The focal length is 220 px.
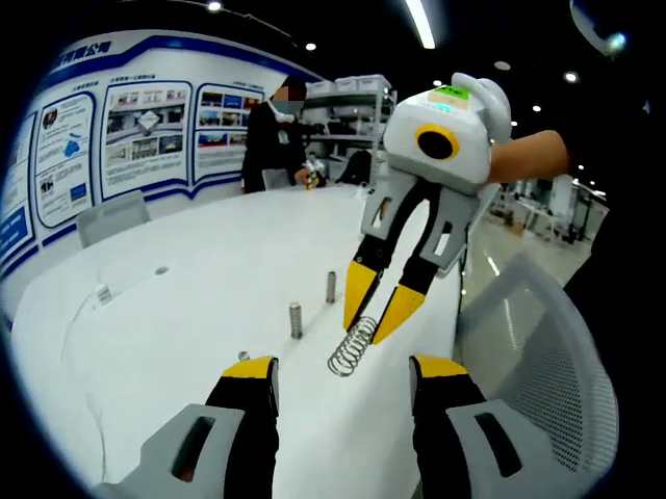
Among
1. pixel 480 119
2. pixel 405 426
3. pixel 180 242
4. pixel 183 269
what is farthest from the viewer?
pixel 180 242

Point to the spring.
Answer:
(353,345)

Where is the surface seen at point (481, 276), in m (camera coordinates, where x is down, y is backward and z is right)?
(0.201, -1.787, 1.346)

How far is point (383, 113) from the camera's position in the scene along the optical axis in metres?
2.502

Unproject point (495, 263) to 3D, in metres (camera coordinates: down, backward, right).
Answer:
(0.098, -2.067, 1.783)

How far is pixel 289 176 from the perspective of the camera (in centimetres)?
151.9

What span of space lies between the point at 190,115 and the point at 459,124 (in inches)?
97.18

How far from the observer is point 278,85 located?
2.269 meters

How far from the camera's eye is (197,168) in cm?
182.3

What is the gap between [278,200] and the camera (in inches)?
43.75

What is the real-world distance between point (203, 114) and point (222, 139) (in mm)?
399

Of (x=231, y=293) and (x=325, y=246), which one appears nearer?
(x=231, y=293)

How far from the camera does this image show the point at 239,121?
2045 millimetres

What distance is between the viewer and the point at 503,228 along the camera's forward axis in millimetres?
3630

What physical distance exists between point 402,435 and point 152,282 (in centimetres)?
53.2

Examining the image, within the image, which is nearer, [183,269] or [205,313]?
[205,313]

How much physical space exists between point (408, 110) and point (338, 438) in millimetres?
281

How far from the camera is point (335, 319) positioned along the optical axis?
0.338 metres
